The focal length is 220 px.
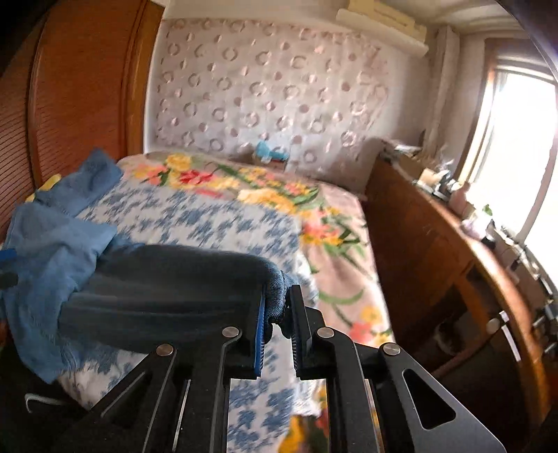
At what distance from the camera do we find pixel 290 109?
1.691 meters

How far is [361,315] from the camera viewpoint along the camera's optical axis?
1.806 ft

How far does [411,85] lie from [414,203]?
48.57 inches

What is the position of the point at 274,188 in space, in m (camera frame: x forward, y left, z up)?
(1.233, 0.021, 0.289)

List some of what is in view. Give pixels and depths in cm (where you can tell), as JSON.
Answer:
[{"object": "wooden headboard", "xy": [80, 91]}, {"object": "low wooden cabinet", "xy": [436, 244], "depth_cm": 96.3}, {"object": "blue-flowered cover", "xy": [195, 216]}, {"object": "bright floral blanket", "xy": [279, 195], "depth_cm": 117.2}]

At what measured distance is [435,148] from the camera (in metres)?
1.351

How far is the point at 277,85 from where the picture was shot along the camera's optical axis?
1.558 meters

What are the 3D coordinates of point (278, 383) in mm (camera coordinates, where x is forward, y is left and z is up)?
(209, 0, -164)

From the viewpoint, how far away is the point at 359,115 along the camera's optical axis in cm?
162.6

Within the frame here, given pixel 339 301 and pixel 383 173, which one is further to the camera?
pixel 383 173

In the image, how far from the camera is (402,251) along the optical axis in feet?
4.139

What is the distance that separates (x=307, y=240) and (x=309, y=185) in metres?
0.639

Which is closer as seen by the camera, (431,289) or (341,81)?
(431,289)

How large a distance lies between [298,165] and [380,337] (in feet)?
5.833

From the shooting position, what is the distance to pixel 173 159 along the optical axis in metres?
1.228

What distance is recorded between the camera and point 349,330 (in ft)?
1.664

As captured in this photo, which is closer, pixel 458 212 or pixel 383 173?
pixel 458 212

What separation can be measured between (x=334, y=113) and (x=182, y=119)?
145.2cm
